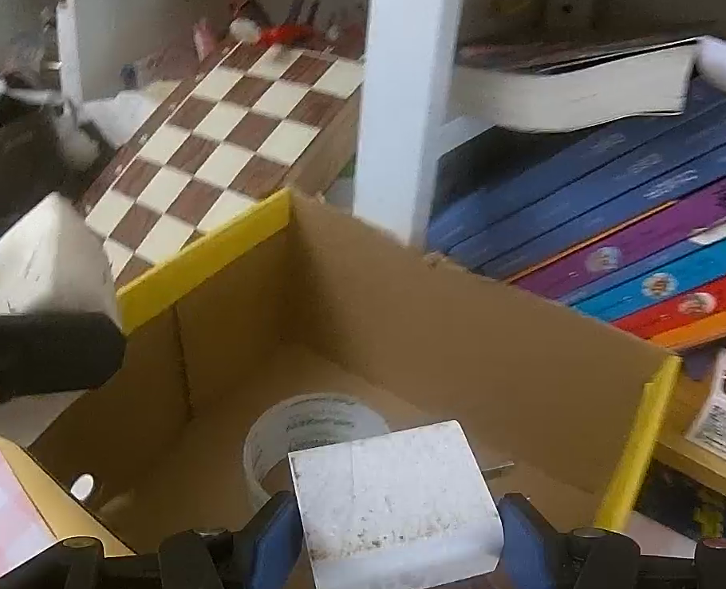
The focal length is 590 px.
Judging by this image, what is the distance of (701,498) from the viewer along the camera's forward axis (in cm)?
38.7

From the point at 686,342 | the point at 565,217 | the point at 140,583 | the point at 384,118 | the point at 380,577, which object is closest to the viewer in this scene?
the point at 140,583

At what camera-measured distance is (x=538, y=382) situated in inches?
12.02

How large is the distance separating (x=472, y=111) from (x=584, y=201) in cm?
9.6

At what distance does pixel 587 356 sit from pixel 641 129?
14.1cm

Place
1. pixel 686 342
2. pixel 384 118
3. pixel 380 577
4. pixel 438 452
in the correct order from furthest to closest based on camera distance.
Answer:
pixel 686 342
pixel 384 118
pixel 438 452
pixel 380 577

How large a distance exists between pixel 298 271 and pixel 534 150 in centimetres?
16.7

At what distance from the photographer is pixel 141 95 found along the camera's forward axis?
545 mm

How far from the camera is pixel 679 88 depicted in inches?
9.68

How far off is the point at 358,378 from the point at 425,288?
3.76 inches

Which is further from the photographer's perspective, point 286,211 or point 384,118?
point 286,211

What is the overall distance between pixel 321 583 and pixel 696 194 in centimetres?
30.0

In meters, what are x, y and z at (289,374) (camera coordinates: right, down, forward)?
(-0.049, 0.052, 0.387)

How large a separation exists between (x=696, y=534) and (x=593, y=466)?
14.7 centimetres

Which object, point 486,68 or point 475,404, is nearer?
point 486,68

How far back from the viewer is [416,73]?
0.896 feet

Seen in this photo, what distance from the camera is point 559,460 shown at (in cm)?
32.3

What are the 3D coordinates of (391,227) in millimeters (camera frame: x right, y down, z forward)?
(15, -37, 328)

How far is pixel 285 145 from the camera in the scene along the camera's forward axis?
364 millimetres

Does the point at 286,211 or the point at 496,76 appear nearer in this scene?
the point at 496,76

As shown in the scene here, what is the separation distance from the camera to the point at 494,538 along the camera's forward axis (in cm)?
12.5

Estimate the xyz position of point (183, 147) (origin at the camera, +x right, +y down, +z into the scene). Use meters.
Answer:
(-0.122, -0.102, 0.386)

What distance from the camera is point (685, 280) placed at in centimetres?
32.7
